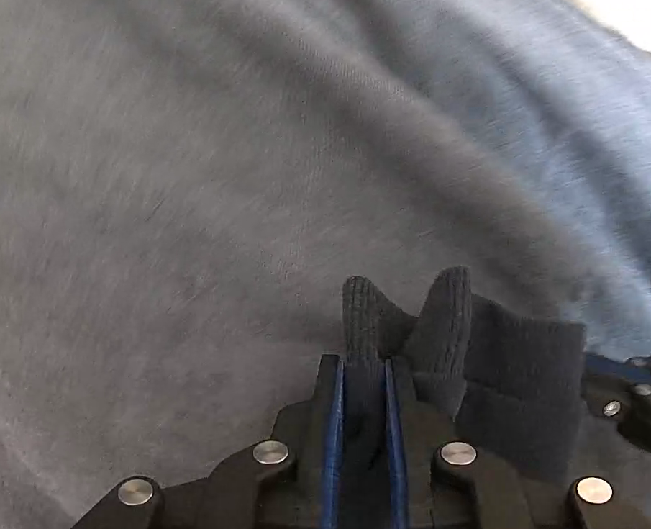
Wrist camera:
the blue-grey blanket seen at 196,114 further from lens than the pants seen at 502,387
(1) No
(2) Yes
2
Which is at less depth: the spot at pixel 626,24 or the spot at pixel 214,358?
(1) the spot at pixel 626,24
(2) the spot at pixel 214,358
2
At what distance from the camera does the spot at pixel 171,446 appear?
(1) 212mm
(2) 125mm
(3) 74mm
2
